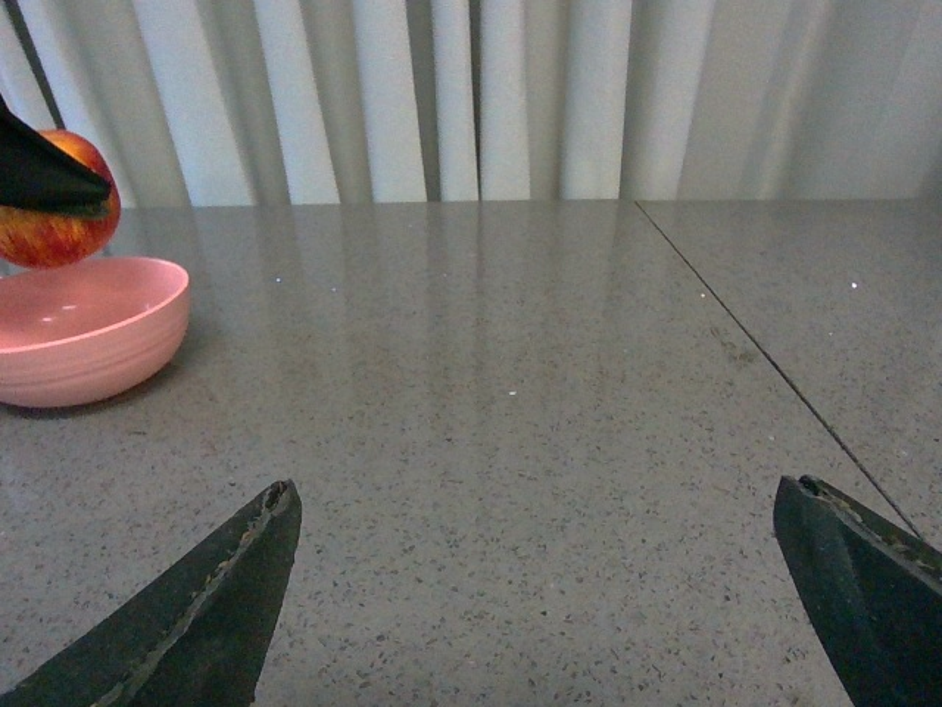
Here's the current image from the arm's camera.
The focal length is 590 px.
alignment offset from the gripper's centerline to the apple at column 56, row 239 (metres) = left: 0.21 and down: 0.02
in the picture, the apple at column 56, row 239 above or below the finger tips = above
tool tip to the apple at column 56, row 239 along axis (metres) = 0.20
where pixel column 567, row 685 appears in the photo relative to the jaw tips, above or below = below
